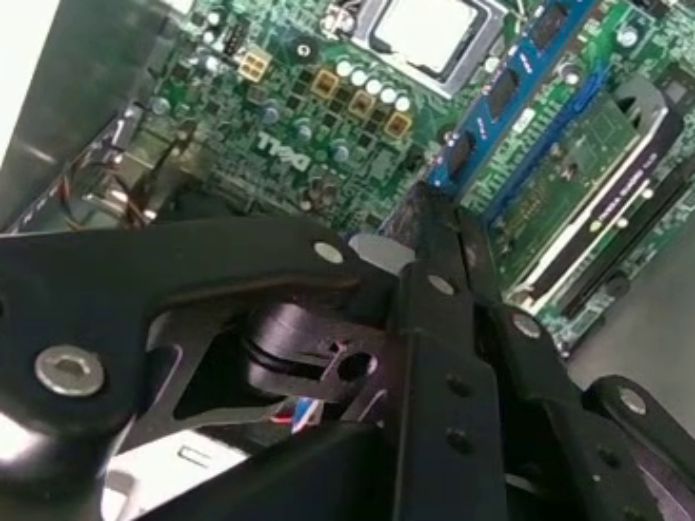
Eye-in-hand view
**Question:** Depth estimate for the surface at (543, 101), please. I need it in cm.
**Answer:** Estimated at 33.0 cm.

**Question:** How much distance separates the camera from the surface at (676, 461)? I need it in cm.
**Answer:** 10.7 cm, roughly.

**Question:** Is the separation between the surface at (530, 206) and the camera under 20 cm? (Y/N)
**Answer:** N

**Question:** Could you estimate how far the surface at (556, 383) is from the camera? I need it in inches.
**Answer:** Somewhere near 4.5 in.

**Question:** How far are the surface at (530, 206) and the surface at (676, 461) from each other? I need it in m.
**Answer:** Looks like 0.218 m.

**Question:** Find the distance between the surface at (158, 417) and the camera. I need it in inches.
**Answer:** Estimated at 3.9 in.

